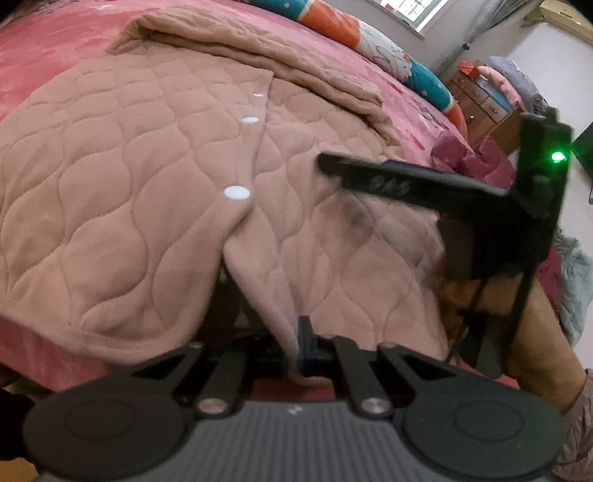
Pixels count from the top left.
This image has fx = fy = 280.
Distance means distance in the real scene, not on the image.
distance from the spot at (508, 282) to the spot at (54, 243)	0.26 meters
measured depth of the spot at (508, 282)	0.14 meters
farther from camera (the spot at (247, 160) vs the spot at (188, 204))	the spot at (247, 160)
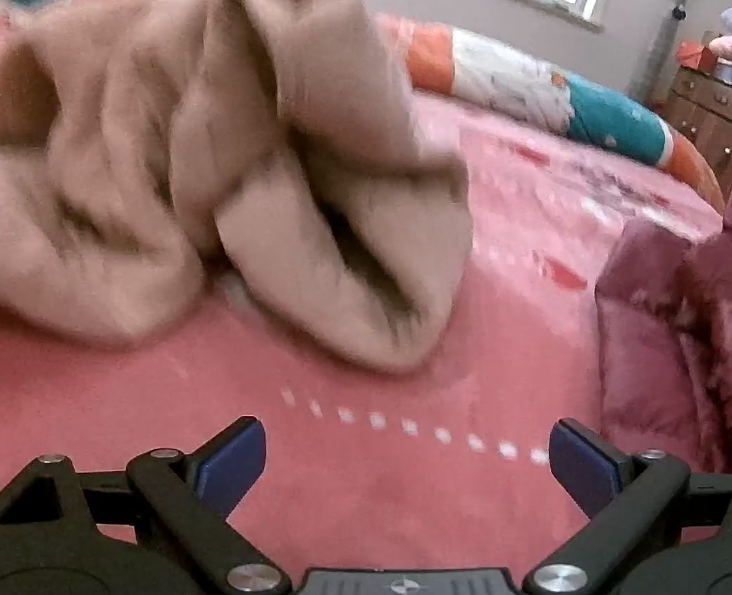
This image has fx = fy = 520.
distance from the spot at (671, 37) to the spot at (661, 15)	0.11 meters
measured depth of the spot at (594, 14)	1.87 meters
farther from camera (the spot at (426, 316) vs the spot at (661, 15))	the spot at (661, 15)
